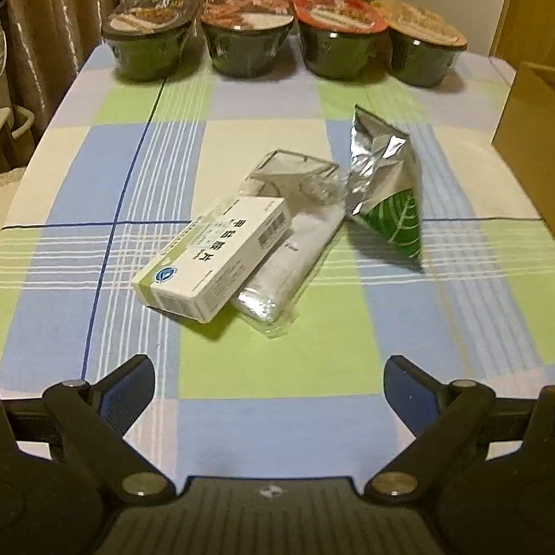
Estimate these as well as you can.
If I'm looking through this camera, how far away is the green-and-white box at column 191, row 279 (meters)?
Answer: 0.294 meters
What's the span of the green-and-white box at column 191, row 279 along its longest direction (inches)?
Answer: 5.0 inches
